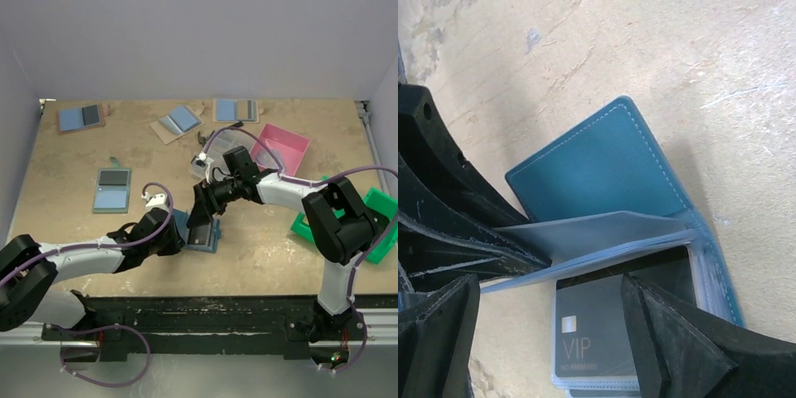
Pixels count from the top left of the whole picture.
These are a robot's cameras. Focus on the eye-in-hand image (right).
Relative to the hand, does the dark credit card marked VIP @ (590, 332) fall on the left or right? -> right
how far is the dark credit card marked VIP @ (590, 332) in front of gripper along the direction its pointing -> 0.009 m
